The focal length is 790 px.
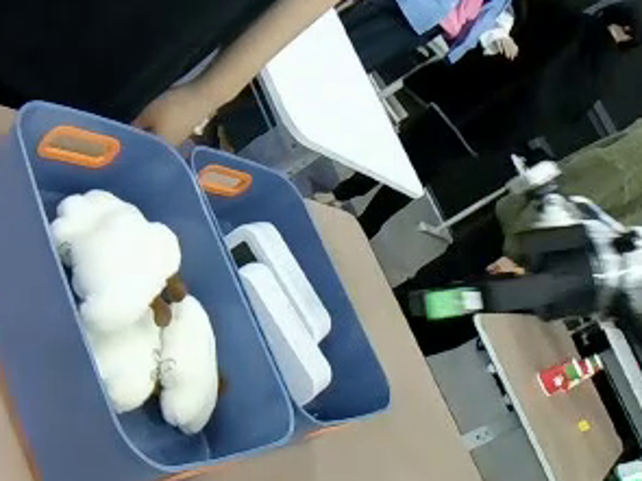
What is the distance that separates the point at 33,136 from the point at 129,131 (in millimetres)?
90

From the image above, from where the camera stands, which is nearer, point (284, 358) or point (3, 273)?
point (3, 273)

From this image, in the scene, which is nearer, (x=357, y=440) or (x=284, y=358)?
(x=284, y=358)

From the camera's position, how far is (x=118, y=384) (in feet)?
1.82

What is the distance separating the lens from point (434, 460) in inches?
40.14

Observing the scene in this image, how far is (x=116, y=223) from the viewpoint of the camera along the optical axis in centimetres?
59.9

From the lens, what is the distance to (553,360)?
2.43m

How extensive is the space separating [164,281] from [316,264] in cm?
27.2

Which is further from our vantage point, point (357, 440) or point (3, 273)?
point (357, 440)

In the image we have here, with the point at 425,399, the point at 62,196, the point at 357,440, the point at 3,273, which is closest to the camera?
the point at 3,273

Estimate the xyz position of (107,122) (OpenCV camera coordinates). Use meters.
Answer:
(-0.171, -0.096, 0.616)

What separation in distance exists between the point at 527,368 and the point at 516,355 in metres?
0.09

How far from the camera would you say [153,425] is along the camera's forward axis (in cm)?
60.5

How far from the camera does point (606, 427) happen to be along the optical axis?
8.517ft

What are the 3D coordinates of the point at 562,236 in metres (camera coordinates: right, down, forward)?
(0.218, -0.007, 0.695)

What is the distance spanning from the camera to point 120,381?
55.6 cm

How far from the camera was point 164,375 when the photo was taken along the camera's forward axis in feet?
1.96

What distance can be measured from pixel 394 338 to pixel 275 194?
14.35 inches

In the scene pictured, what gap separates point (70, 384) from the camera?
46.6 cm

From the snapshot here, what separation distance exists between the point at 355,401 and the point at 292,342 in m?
0.14

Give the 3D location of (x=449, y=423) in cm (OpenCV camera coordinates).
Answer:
(18.6, 26.8, 112.6)

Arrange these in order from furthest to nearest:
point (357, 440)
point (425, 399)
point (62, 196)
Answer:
point (425, 399) > point (357, 440) > point (62, 196)

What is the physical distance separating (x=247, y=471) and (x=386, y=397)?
0.17 metres
